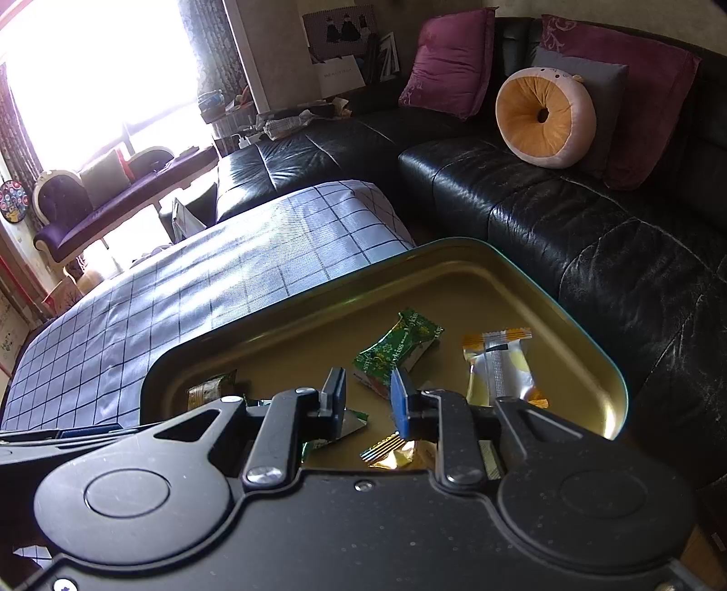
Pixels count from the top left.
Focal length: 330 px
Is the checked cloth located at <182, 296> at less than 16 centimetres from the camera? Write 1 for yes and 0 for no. 0
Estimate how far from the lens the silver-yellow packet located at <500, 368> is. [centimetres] That's 19.6 centimetres.
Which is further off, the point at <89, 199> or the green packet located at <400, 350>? That would be the point at <89, 199>.
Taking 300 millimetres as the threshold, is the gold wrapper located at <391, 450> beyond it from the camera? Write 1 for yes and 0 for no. 0
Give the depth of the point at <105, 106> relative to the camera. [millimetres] Looks like 1782 millimetres.
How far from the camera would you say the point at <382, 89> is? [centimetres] I'd say 172.7 centimetres.
